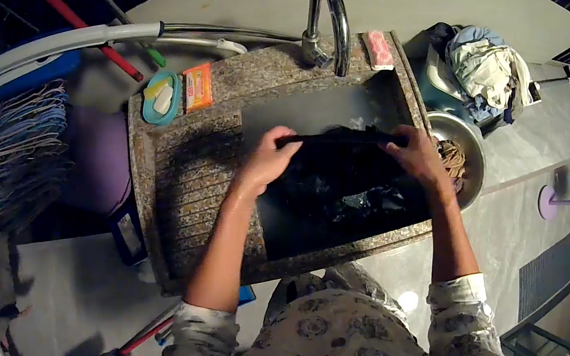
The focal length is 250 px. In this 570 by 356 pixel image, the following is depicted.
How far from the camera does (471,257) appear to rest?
1.012 feet

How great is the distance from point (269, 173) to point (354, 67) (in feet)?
1.380

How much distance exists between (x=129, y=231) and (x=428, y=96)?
1.285 metres

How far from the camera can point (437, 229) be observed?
1.159 ft

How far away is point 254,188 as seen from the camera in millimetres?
378

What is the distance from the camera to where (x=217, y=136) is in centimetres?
74.0

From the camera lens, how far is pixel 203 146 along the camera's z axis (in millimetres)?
732

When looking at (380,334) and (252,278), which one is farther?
(252,278)

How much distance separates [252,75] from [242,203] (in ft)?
1.348

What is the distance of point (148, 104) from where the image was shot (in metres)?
0.610

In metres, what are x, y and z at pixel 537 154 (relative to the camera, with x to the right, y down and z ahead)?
(1.474, -0.189, 0.937)

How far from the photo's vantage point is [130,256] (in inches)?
27.80

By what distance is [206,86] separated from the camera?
614 millimetres

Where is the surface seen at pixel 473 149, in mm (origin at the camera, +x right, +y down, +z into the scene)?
(817, -145, 888)

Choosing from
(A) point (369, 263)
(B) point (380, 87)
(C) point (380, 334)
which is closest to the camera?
(C) point (380, 334)

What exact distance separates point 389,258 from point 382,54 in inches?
45.35

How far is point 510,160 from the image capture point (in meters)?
0.946

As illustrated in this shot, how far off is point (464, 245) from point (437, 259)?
55 mm

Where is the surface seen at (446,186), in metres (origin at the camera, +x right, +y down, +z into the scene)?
(0.246, 0.010, 0.333)

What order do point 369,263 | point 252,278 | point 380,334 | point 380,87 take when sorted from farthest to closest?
point 369,263
point 380,87
point 252,278
point 380,334

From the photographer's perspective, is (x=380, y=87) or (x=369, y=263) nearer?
(x=380, y=87)

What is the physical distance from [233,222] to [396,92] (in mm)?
653
